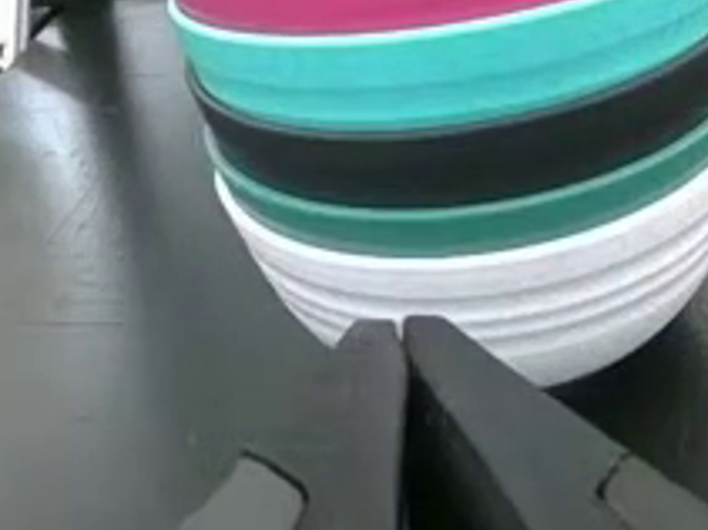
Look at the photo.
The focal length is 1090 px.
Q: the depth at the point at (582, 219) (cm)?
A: Approximately 24.9 cm.
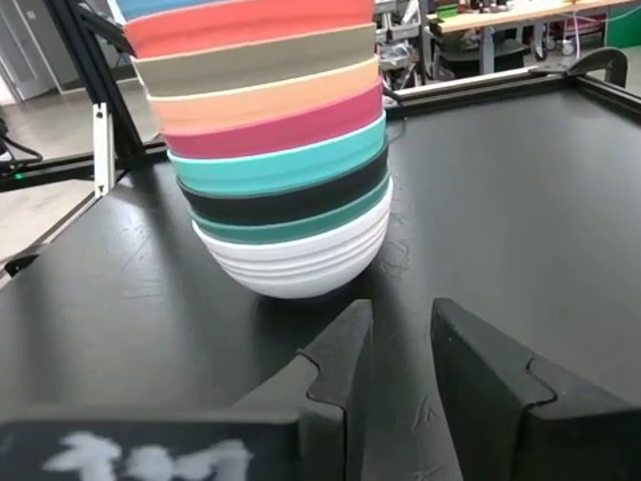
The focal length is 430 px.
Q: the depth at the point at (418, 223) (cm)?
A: Approximately 40.6 cm.
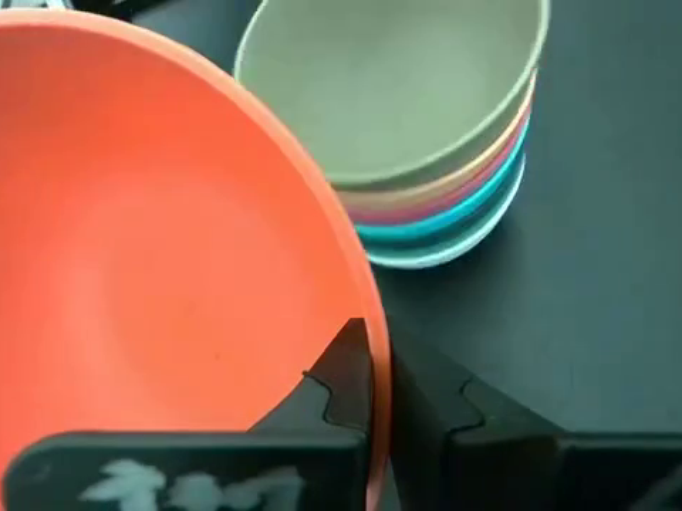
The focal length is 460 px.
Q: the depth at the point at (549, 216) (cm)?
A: Approximately 34.9 cm.
